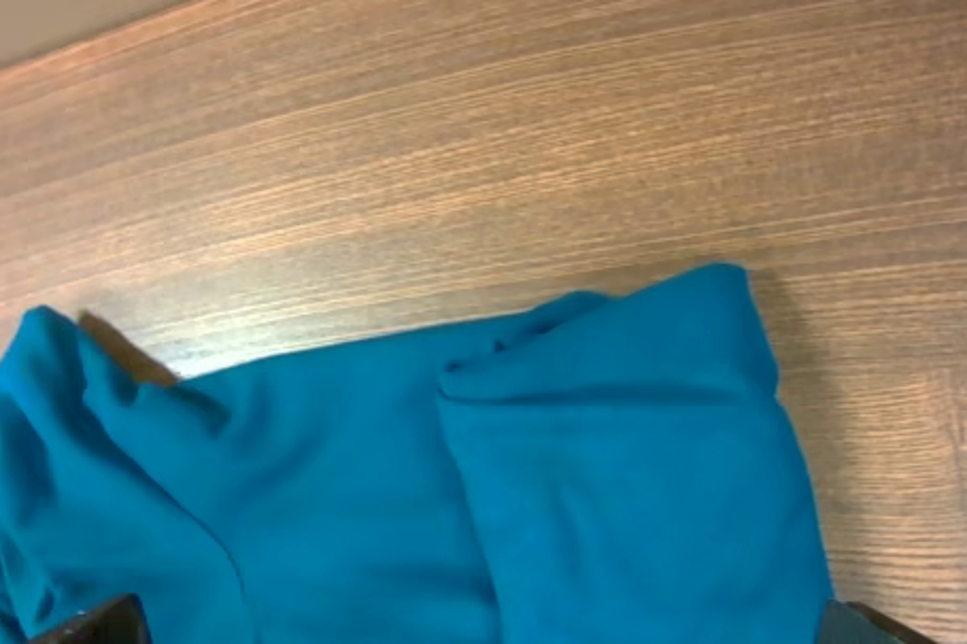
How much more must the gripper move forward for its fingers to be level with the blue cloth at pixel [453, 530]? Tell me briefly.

Something like 7.1 inches.

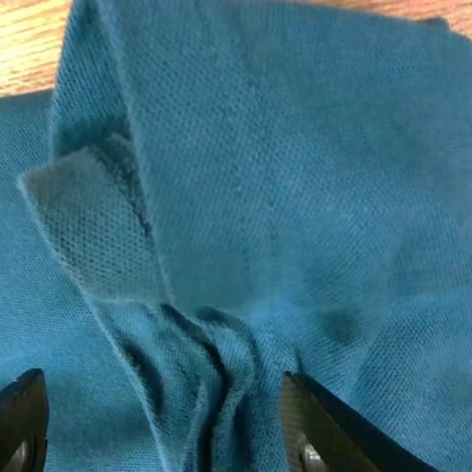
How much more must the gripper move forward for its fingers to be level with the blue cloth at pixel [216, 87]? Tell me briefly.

Something like 1.5 inches.

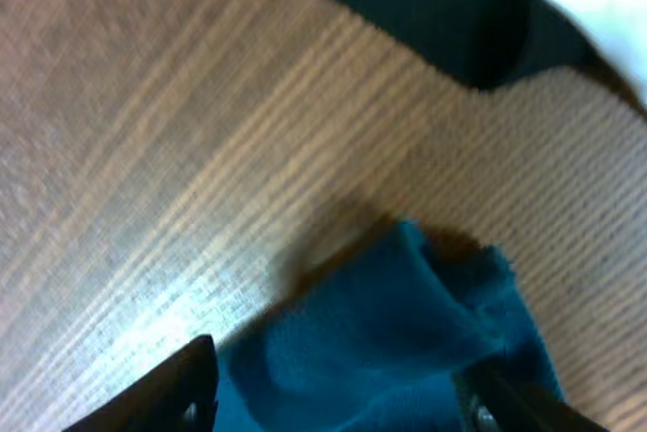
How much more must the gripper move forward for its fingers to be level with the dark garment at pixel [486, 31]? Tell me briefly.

Something like 0.9 inches.

